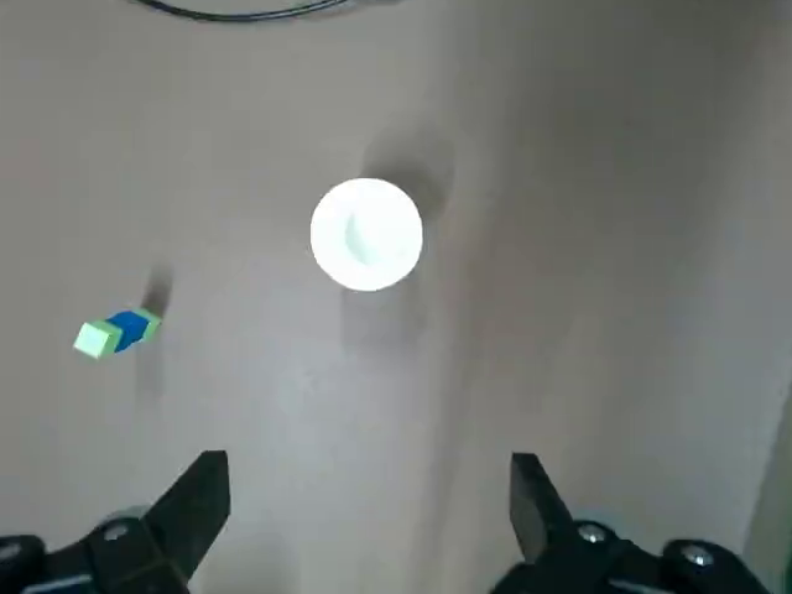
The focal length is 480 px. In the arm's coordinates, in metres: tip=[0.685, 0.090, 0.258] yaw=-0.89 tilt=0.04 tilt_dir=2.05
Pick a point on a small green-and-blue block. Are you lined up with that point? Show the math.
Small green-and-blue block: at (116, 334)
Where the gripper would land: (404, 325)
Error right in the picture ≈ -0.219 m
Error up in the picture ≈ 0.003 m
Picture right, in the arm's axes = (cos(yaw), sin(yaw)) = (cos(-0.89), sin(-0.89)) = (0.629, -0.777)
Picture up, in the arm's axes = (-sin(yaw), cos(yaw)) = (0.777, 0.629)
Move = error right × picture right + error up × picture up = -0.219 × (0.629, -0.777) + 0.003 × (0.777, 0.629) = (-0.135, 0.172) m
Goal = tip + move = (0.685, 0.090) + (-0.135, 0.172) = (0.550, 0.262) m
Length of the move = √((-0.135)² + 0.172²) = 0.219 m
Lined up (within 0.02 m)? 0.219 ≥ 0.02, so no
